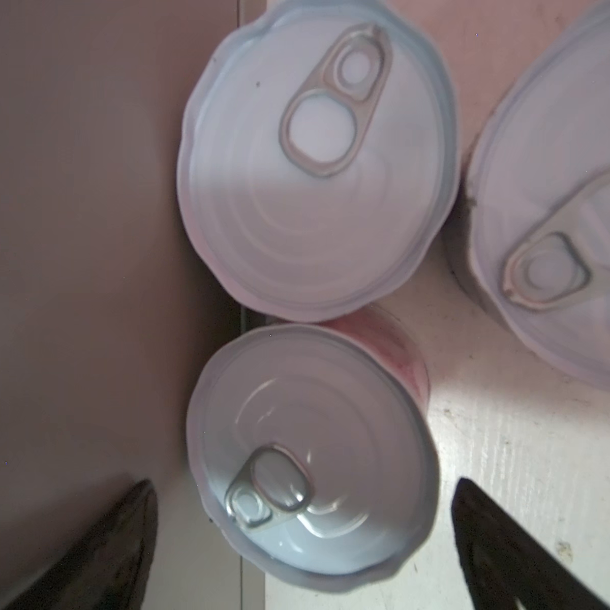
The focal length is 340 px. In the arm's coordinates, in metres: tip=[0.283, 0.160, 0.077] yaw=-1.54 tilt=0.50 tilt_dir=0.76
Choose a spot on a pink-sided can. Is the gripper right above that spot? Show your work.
Pink-sided can: pixel (311, 459)
Spot straight below the gripper: (299, 488)
Error right in the image ~ 0.003 m
Error up in the image ~ 0.009 m
Image right, in the arm's axes = (cos(yaw), sin(yaw)) = (cos(-1.54), sin(-1.54)) = (0.031, -1.000)
Image up, in the arm's axes = (-sin(yaw), cos(yaw)) = (1.000, 0.031)
Move = error right * image right + error up * image up = 0.003 * (0.031, -1.000) + 0.009 * (1.000, 0.031) = (0.009, -0.003) m
Target = tip + move = (0.283, 0.160) + (0.009, -0.003) = (0.292, 0.157) m
Length of the move = sqrt(0.009**2 + (-0.003)**2) = 0.009 m
Lined up (within 0.02 m)? 0.009 < 0.02, so yes
